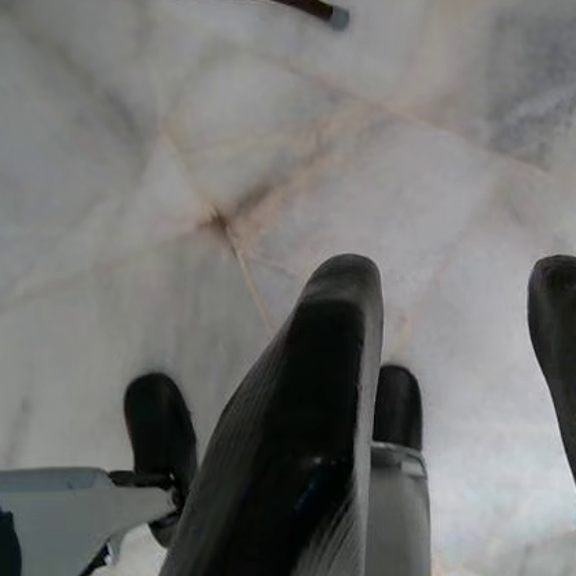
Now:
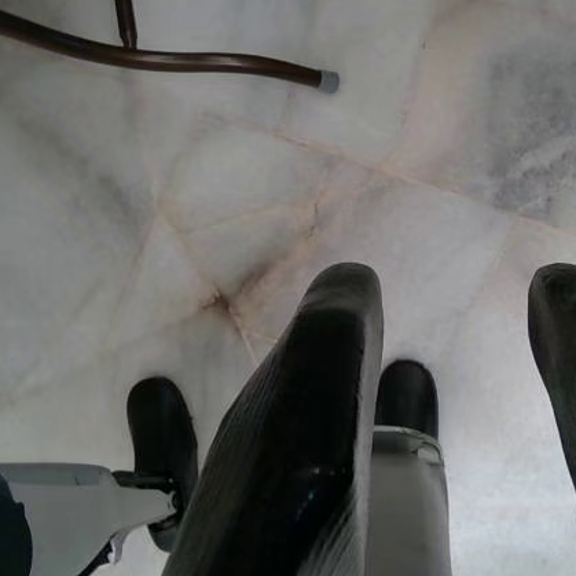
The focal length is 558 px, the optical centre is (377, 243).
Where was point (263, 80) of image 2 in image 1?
[275, 13]
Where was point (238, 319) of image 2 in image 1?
[234, 239]
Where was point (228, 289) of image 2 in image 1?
[227, 210]
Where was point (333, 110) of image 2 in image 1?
[341, 46]
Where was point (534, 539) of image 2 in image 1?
[506, 463]
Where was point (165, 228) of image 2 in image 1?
[169, 148]
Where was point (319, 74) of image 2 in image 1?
[330, 10]
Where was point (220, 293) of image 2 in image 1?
[218, 213]
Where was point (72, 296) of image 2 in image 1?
[70, 206]
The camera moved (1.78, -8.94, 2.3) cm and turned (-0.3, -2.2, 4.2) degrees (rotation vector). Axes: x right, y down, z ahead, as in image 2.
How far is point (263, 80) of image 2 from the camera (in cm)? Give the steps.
Same point in image 1: (275, 13)
Lens distortion: small
With the camera's turn undone = (275, 13) rotated by (0.3, 2.2, -4.2) degrees = (280, 18)
Disparity in y = 18 - 80 = -62 px
Pixels from centre = 18 - 243 = -225 px
Depth = (focal length * move down - pixels from centre * move ahead) / disparity = (558 * (-8.94) - (-225) * 2.3) / (-62) = (-4988.52 - (-517.5)) / (-62) = -4471.02 / (-62) = 72.1 cm
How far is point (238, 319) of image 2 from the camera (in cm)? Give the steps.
Same point in image 1: (234, 239)
Lens distortion: small
With the camera's turn undone = (234, 239) rotated by (0.3, 2.2, -4.2) degrees = (257, 246)
Disparity in y = 246 - 319 = -73 px
Pixels from centre = 246 - 243 = 3 px
Depth = (focal length * move down - pixels from centre * move ahead) / disparity = (558 * (-8.94) - 3 * 2.3) / (-73) = (-4988.52 - 6.9) / (-73) = -4995.42 / (-73) = 68.4 cm
